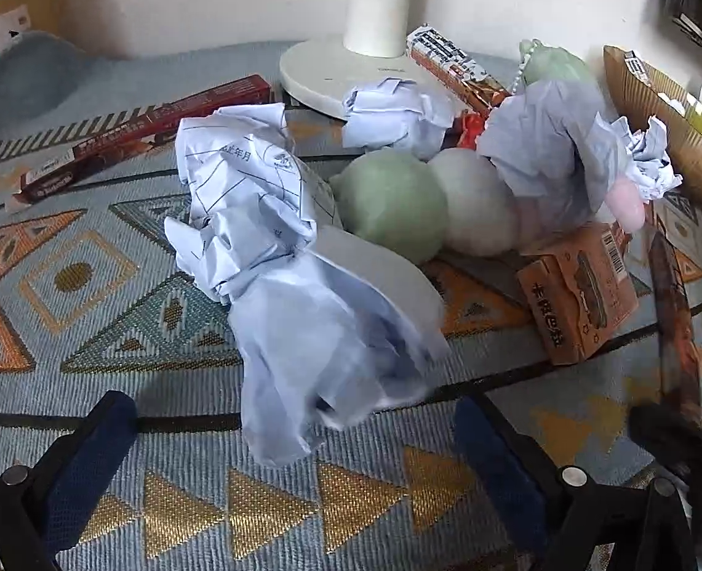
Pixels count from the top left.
Q1. Taking 5.7 in as the threshold, is the surface at (239,91) beyond it from the camera?
A1. yes

Q2. What is the distance between the camera and the surface at (370,363)?
A2. 3.7 in, roughly.

Q3. How much distance separates the camera from the surface at (315,520)?
A3. That's 3.9 in.

Q4. Depth-wise, the surface at (521,215) or the surface at (534,445): which comes first?
A4. The surface at (534,445) sits closer.

Q5. What is the distance between the camera and the surface at (390,137)?
A5. Close to 6.5 in.

